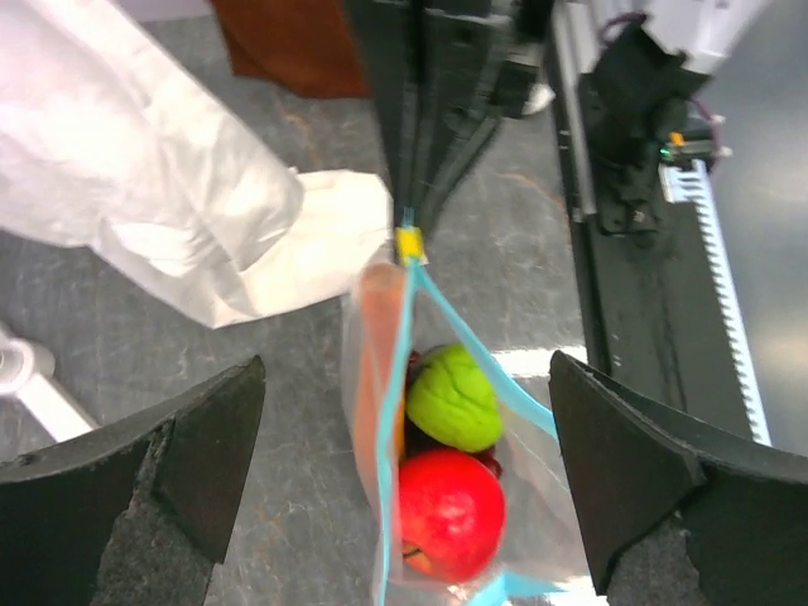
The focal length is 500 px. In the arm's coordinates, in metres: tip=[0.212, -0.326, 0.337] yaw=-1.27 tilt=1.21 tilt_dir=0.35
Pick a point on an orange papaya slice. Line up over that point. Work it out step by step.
Orange papaya slice: at (380, 354)
Where the gripper would land: (443, 421)
Offset right in the picture ≈ -0.021 m
Offset up in the picture ≈ 0.020 m
Picture right, in the arm's axes = (cos(yaw), sin(yaw)) = (cos(-1.27), sin(-1.27)) = (0.296, -0.955)
Picture up, in the arm's axes = (-sin(yaw), cos(yaw)) = (0.955, 0.296)
Move = offset right × picture right + offset up × picture up = -0.021 × (0.296, -0.955) + 0.020 × (0.955, 0.296) = (0.013, 0.026) m
New position = tip + move = (0.212, -0.326) + (0.013, 0.026) = (0.225, -0.300) m
Distance to move = √(0.013² + 0.026²) = 0.029 m
Already lined up (within 0.02 m)? 0.029 ≥ 0.02, so no
